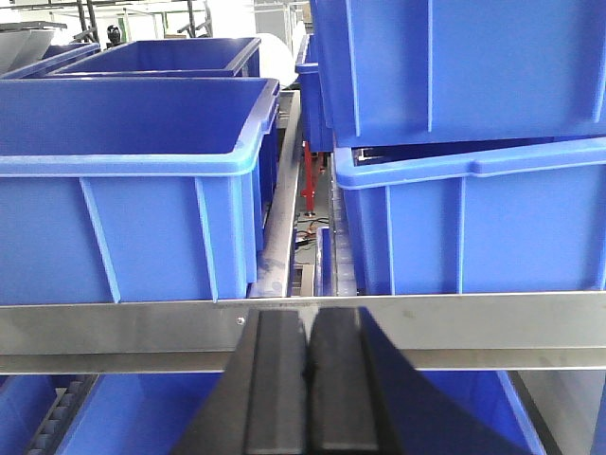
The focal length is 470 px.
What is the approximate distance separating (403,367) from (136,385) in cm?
97.9

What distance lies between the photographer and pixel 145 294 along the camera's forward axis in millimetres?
480

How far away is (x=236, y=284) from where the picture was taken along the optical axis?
47.1 cm

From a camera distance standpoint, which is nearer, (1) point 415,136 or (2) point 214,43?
(1) point 415,136

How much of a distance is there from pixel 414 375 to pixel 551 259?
426mm

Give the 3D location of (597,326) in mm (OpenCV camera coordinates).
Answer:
(299, 117, 480)

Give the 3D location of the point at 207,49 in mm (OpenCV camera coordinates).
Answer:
(-237, -407, 1179)

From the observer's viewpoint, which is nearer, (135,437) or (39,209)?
(39,209)

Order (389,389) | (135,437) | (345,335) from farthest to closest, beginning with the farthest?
1. (135,437)
2. (345,335)
3. (389,389)

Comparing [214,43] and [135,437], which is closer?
[135,437]

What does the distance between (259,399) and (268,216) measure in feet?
1.849

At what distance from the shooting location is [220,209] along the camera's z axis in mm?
429

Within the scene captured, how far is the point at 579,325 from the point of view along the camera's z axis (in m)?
0.481

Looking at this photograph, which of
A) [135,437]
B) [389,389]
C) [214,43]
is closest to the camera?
[389,389]

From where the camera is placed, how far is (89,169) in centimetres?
40.4

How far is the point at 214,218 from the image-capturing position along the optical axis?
43.4 cm

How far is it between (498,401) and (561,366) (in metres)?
0.402

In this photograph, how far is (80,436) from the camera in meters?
0.804

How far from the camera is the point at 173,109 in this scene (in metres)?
0.700

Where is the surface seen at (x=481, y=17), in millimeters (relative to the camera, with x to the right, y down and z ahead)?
(142, -154, 375)

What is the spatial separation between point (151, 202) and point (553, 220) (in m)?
0.366

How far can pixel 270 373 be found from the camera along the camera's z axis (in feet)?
0.293

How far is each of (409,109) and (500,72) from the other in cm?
7.8
